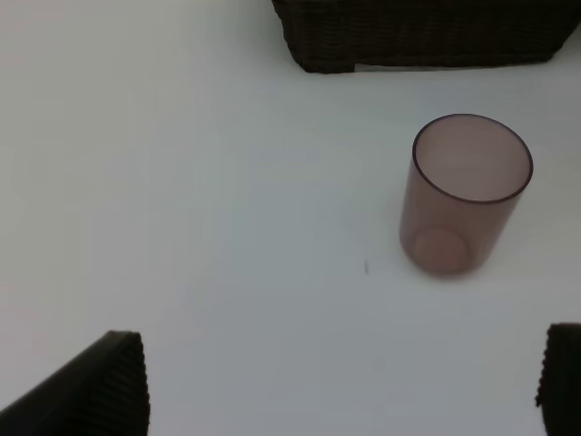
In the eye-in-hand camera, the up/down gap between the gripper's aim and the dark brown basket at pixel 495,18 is 1.6 centimetres up.
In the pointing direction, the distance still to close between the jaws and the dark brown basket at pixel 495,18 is 40.4 centimetres.
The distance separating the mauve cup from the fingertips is 28.4 centimetres.
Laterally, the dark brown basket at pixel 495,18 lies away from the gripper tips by 13.3 centimetres right.
